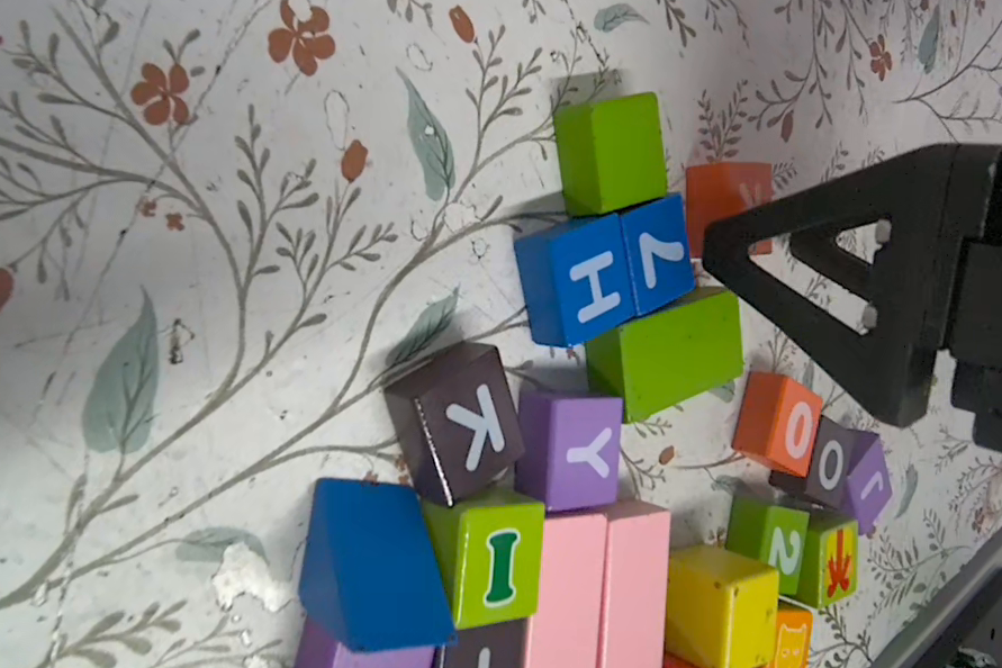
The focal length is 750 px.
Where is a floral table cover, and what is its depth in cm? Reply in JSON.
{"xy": [14, 29], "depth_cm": 14.8}
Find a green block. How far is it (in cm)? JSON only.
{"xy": [674, 352], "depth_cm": 24.4}
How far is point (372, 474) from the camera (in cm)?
19.9
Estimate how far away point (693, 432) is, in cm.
27.5
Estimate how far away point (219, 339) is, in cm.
17.4
